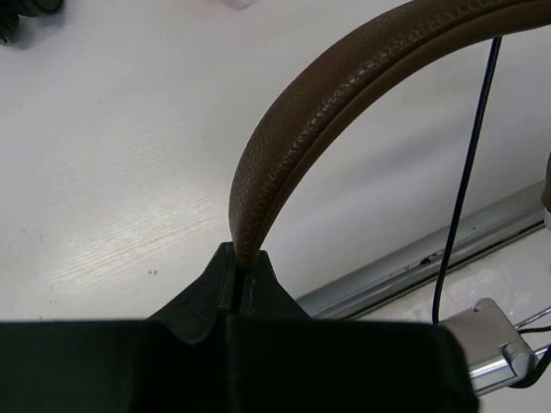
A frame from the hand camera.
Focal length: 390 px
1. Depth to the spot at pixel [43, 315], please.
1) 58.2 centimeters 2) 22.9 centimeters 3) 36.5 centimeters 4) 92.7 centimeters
3
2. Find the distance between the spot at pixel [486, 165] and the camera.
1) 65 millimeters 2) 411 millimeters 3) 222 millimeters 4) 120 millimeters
2
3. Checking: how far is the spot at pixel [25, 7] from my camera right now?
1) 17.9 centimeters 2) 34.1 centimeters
2
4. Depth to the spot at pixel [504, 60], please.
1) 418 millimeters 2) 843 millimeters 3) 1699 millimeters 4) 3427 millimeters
1
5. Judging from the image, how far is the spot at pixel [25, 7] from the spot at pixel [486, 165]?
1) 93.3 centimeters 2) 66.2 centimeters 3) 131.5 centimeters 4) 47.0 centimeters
4
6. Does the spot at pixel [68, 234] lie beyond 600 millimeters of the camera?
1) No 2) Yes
1
